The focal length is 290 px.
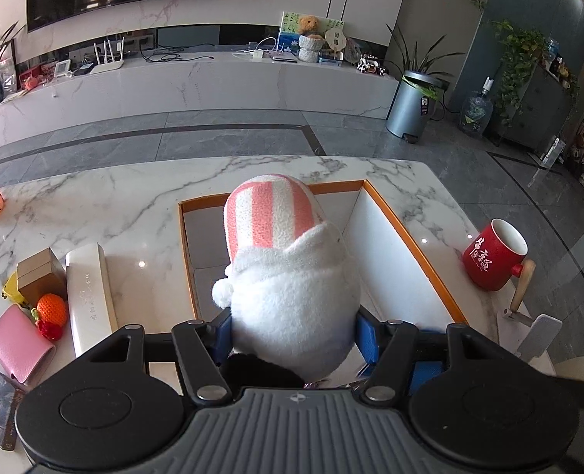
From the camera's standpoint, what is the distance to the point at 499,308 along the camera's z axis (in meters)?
0.371

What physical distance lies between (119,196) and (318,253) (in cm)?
41.2

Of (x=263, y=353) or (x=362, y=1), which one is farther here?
(x=362, y=1)

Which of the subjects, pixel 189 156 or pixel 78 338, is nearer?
pixel 78 338

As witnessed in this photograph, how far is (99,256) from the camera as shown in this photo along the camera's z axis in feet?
0.974

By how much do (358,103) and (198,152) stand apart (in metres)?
1.061

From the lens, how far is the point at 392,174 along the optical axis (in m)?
0.565

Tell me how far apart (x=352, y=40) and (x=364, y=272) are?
1.793m

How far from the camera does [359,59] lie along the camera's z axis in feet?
5.100

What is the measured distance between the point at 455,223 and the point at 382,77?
1.447 metres

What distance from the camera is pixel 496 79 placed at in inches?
68.89

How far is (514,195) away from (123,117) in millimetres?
2520

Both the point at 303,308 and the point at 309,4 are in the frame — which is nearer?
the point at 303,308

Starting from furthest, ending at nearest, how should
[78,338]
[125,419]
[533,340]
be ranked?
[533,340] > [78,338] > [125,419]

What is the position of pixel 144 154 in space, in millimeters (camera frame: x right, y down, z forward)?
(-668, -372, 1138)

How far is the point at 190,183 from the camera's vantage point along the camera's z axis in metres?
0.445

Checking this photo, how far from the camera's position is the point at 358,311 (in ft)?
0.411

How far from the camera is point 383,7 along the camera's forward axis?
134.6 cm

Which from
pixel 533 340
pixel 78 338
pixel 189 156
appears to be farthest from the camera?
pixel 189 156

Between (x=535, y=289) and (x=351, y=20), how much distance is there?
1.851m

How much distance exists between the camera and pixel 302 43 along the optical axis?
1403 millimetres

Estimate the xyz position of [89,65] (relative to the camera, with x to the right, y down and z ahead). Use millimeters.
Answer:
(-1173, -995, 1125)

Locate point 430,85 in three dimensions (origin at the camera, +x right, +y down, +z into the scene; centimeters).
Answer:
(81.2, -89.9, 138.3)
